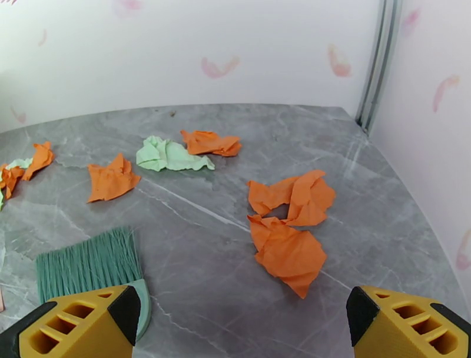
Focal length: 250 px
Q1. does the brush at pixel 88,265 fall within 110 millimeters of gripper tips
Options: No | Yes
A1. No

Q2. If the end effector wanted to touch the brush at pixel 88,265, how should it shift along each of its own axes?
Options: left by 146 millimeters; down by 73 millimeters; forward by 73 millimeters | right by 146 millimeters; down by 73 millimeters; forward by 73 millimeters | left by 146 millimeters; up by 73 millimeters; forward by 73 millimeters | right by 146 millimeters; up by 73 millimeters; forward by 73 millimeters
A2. left by 146 millimeters; down by 73 millimeters; forward by 73 millimeters

